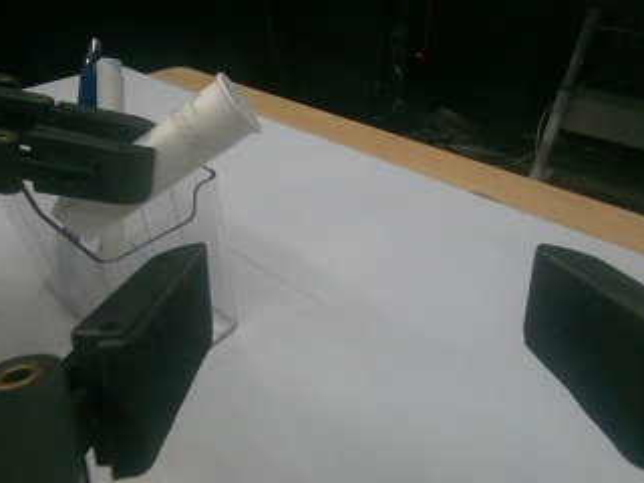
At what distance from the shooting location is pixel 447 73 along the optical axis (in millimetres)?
2023

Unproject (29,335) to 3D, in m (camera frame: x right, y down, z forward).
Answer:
(-0.167, 0.053, 0.246)

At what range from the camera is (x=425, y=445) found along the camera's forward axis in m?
0.202

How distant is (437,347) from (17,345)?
0.236 m

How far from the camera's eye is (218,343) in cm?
24.5

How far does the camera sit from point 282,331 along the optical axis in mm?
254

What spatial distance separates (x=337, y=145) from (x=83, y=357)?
404 mm

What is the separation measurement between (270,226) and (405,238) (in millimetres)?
102

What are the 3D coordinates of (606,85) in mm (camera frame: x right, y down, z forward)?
(1096, -601, 1676)

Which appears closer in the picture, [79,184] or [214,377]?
[79,184]

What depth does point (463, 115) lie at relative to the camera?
2.020 metres

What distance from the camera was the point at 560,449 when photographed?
0.202m

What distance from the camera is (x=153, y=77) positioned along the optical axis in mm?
660

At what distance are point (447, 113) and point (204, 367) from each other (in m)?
2.097

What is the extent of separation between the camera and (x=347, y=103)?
5.584 feet

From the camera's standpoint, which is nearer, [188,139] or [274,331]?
[188,139]

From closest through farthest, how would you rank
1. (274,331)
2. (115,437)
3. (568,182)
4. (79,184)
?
(115,437) < (79,184) < (274,331) < (568,182)

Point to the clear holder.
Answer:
[135,242]
